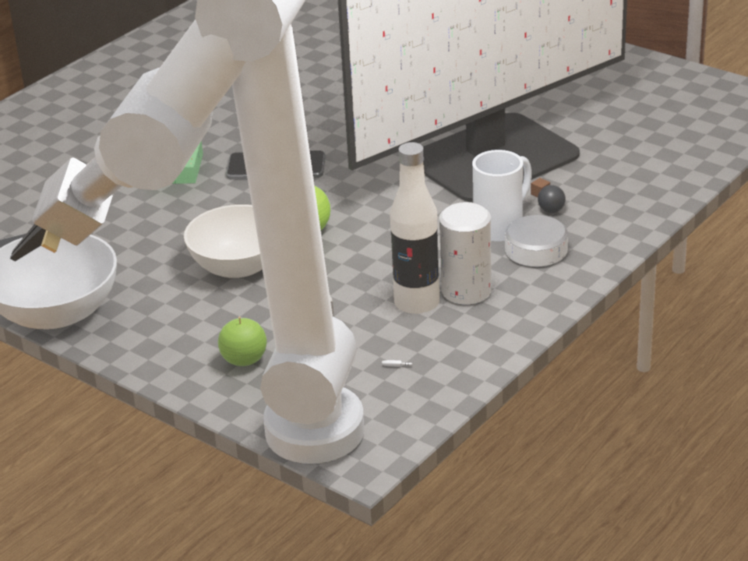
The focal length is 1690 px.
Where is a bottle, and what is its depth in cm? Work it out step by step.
Pixel: (414, 237)
Edge pixels: (390, 228), (436, 227)
Apparent span = sqrt((436 - 390)^2 + (228 - 227)^2) = 46 px
Real span ≈ 5.8 cm
Depth = focal length * real span / apparent span = 1690 * 5.8 / 46 = 213.1 cm
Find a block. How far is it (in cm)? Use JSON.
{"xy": [538, 186], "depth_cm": 241.1}
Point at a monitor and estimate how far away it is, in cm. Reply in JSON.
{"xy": [467, 76], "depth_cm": 240.6}
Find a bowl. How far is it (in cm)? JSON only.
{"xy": [225, 241], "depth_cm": 234.4}
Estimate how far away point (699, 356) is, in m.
3.58
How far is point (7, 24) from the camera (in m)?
4.11
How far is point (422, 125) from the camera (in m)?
2.40
